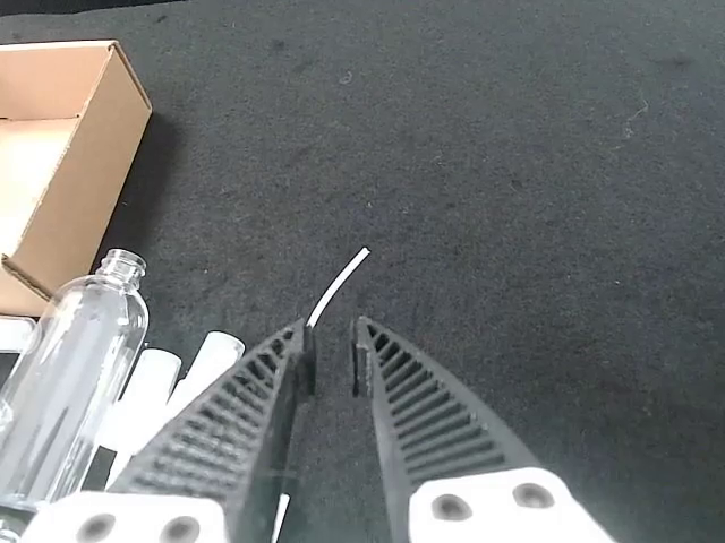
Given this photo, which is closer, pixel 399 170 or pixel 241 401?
pixel 241 401

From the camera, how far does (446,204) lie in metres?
0.250

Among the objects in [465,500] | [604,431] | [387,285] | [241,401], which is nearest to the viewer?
[465,500]

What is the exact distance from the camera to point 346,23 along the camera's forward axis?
331 mm

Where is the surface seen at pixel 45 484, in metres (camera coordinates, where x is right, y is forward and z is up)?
(-0.110, 0.183, -0.078)

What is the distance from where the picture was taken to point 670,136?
0.843 ft

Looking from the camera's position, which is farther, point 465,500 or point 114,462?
point 114,462

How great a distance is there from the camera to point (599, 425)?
19.2 centimetres

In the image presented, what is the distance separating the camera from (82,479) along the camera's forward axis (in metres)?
0.194

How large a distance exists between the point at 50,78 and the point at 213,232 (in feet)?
0.423

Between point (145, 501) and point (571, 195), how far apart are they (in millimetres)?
225

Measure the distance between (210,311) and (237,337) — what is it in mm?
19

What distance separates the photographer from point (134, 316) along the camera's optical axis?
22.0 cm

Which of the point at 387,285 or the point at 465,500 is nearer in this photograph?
the point at 465,500

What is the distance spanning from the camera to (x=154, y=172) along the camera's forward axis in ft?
0.921

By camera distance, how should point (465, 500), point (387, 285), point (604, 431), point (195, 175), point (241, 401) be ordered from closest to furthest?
point (465, 500) < point (241, 401) < point (604, 431) < point (387, 285) < point (195, 175)

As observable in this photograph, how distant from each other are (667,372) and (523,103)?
15.5 cm

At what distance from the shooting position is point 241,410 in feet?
0.335

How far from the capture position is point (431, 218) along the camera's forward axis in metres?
0.247

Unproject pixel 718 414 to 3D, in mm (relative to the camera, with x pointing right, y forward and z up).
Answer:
(133, 188, -55)

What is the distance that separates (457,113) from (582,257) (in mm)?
105

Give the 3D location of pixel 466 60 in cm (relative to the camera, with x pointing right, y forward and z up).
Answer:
(6.5, 30.1, 12.0)

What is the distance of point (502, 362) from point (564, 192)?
93 millimetres
